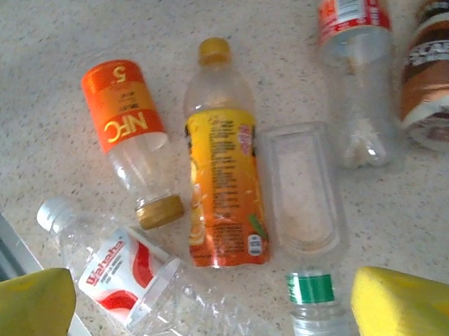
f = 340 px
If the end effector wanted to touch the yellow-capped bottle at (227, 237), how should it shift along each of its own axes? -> Right by 1.3 cm / down by 8.6 cm / forward by 12.5 cm.
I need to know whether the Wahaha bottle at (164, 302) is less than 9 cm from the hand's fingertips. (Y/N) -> N.
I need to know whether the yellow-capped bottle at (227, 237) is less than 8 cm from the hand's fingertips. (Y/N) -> N.
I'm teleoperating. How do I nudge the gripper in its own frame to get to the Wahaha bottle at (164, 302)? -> Left by 3.2 cm / down by 12.7 cm / forward by 10.3 cm.
